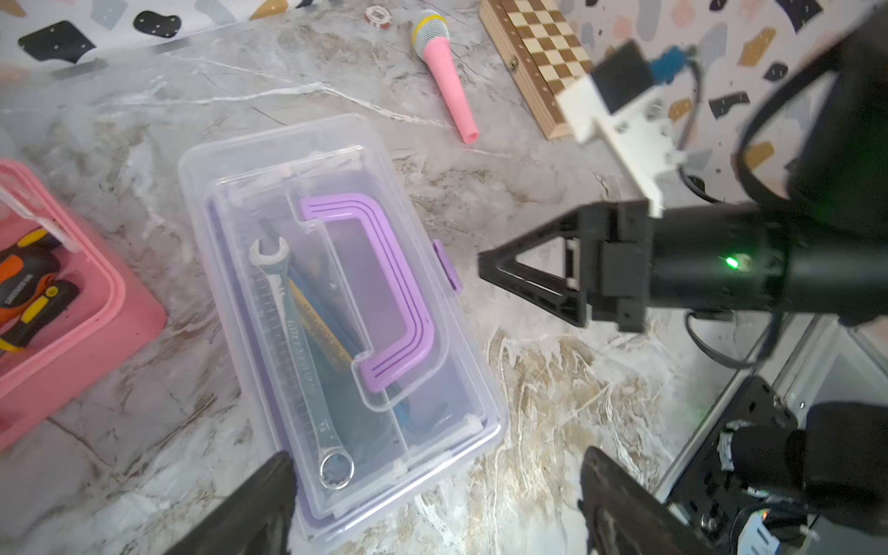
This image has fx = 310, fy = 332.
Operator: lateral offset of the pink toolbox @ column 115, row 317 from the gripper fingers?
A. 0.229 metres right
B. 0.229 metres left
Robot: B. 0.229 metres left
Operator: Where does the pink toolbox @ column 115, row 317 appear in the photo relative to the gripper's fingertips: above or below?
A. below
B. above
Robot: B. above
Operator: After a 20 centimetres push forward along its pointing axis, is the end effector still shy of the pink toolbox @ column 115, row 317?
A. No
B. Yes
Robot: A. No
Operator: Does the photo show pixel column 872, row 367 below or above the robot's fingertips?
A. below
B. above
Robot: B. above
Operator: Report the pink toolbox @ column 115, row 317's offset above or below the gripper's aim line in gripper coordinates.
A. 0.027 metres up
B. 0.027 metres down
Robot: B. 0.027 metres down
